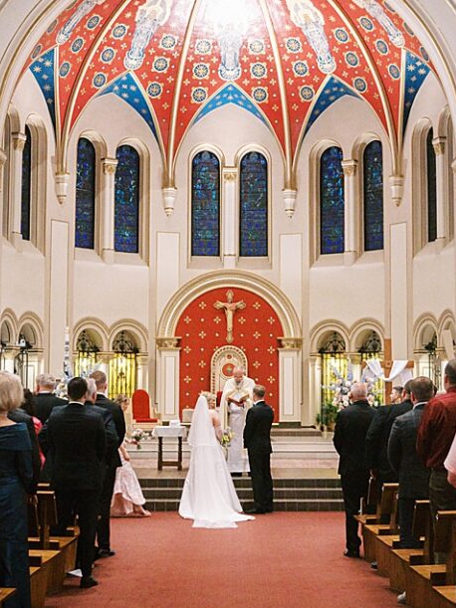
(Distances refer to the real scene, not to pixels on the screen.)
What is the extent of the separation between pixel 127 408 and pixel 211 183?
22.5 feet

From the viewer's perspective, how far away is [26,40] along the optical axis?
1744 centimetres

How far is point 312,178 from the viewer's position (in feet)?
81.7

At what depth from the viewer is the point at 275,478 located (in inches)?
613

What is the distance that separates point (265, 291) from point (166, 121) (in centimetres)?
470

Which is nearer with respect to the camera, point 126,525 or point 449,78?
point 126,525

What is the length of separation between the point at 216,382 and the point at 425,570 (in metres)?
17.7

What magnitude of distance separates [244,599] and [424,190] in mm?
15342

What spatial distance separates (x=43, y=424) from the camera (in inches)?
389

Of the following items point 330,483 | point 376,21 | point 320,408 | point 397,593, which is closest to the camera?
point 397,593

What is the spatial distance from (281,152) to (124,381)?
21.9 feet

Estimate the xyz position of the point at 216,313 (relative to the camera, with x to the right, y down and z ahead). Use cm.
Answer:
(-28, 24, 2489)

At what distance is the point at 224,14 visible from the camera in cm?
2257

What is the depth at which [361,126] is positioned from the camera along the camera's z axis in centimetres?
2401

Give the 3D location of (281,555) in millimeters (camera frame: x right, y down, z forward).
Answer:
(526, 2485, 10253)

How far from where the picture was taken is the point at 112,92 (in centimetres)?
2368

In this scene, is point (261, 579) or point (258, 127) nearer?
point (261, 579)

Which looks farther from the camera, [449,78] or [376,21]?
[376,21]

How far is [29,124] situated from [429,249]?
8.86 meters

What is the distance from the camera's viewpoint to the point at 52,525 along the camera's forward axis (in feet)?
31.0

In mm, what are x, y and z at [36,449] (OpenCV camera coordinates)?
(-1220, 924, 6577)

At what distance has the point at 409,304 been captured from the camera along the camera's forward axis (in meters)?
22.4

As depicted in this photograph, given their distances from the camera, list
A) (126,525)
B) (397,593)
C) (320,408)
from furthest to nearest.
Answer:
(320,408)
(126,525)
(397,593)
